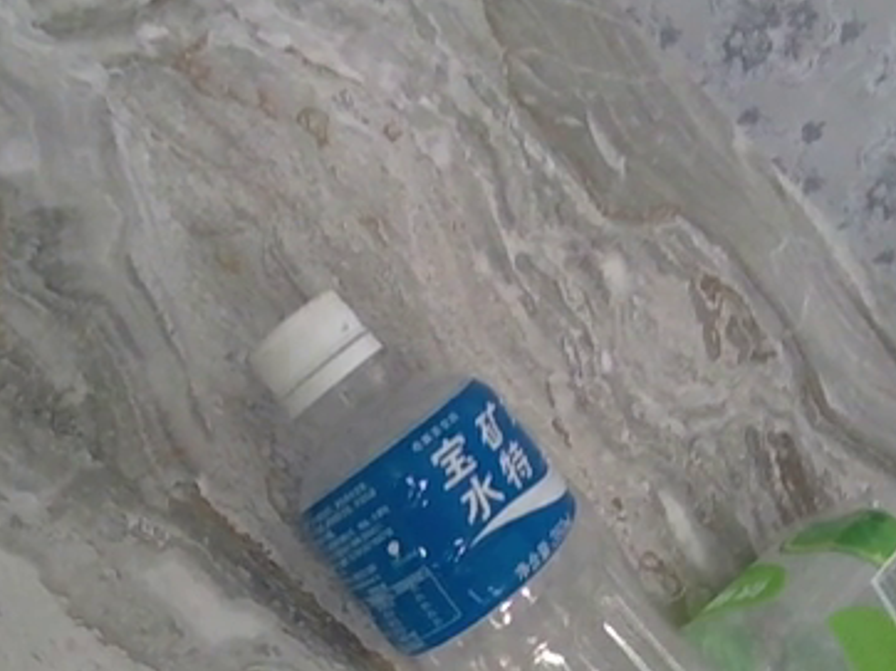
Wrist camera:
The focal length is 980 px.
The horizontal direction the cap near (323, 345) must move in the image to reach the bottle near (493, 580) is right.
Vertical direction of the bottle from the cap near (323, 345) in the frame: down
